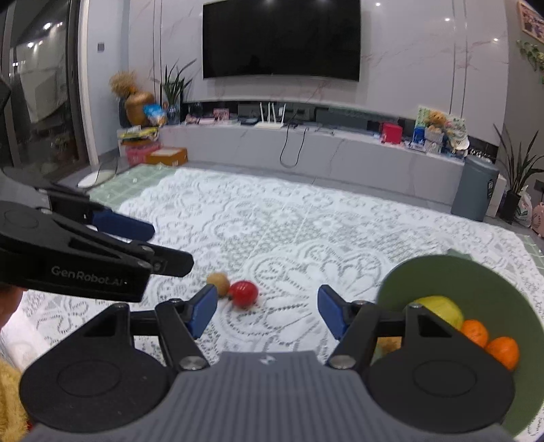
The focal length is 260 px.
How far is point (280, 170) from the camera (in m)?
1.804
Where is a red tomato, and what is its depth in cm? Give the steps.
Pixel: (242, 292)
Endpoints: (231, 299), (256, 287)
Span in the image = √((256 - 231)² + (299 - 287)²) = 28 px
Physical span ≈ 3.0 cm
Depth = focal length × physical span / span in the image = 260 × 3.0 / 28 = 27.9 cm
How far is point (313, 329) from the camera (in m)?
0.246
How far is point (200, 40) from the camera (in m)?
1.680
